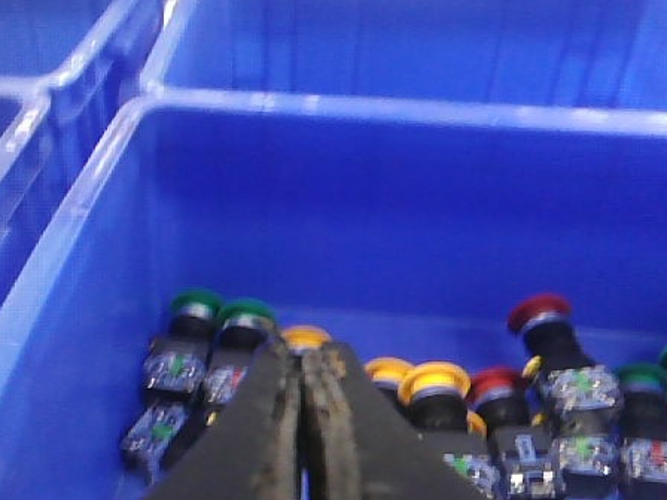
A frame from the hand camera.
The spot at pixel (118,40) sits 52.2 centimeters from the camera.
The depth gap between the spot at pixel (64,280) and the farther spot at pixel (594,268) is 17.6 centimeters.
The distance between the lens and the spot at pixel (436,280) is 48.7 centimeters.
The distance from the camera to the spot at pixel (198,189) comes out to 44.3 centimeters.
